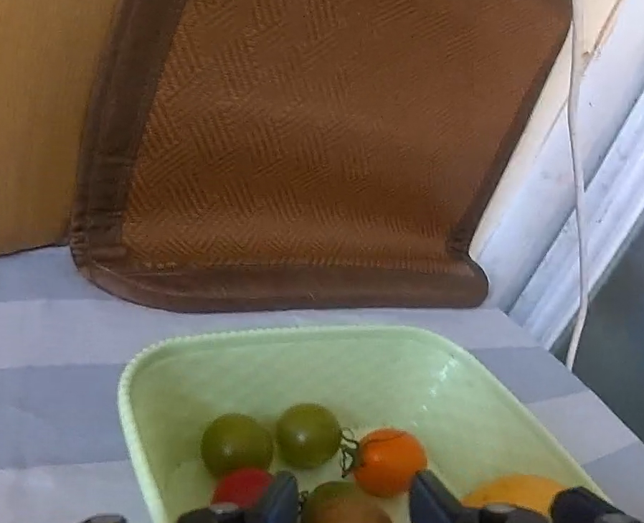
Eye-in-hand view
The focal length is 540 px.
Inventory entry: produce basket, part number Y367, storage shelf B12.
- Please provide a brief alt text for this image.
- A robotic gripper is positioned over a container of colorful round produce on a striped surface.
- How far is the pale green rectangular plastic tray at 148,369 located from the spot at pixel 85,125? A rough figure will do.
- 187 mm
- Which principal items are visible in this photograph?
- Round produce, plastic basket, brown mat, white cord, gripper, striped cloth
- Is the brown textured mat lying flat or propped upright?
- The brown textured mat is propped upright.
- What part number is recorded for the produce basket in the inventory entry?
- The recorded part number is Y367.
